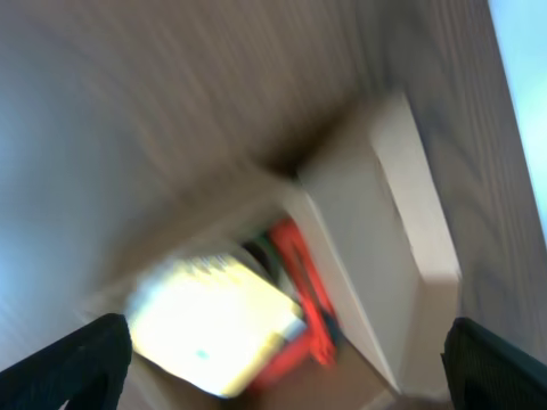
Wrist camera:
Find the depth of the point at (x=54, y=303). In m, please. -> 0.294 m
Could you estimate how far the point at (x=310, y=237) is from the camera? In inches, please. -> 11.6 in
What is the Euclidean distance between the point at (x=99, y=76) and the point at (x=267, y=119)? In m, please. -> 0.129 m
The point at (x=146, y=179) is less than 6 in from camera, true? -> no
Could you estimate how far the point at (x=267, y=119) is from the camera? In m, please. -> 0.312 m
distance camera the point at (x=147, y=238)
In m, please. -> 0.304 m
